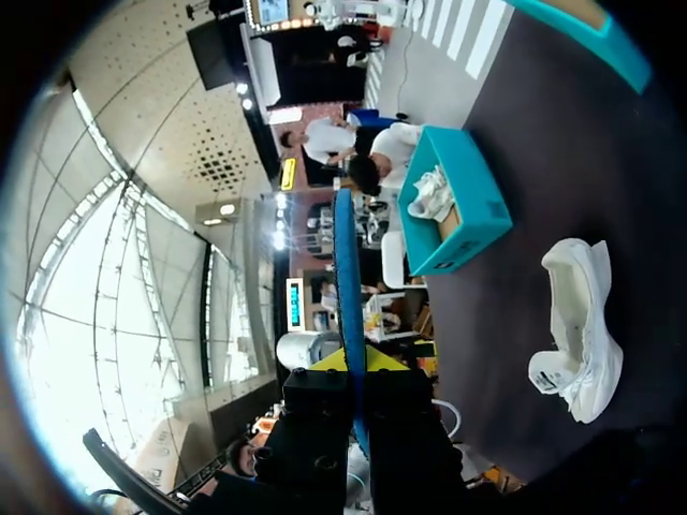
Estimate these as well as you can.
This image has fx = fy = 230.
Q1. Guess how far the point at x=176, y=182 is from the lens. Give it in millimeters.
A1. about 4495 mm

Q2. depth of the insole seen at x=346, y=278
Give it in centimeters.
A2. about 8.5 cm

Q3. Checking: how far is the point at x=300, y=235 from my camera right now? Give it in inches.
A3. about 262.5 in

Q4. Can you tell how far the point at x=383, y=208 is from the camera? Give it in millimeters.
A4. about 3948 mm

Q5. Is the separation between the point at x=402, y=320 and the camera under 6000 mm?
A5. yes

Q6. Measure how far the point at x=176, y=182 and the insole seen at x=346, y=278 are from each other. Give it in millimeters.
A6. about 7110 mm

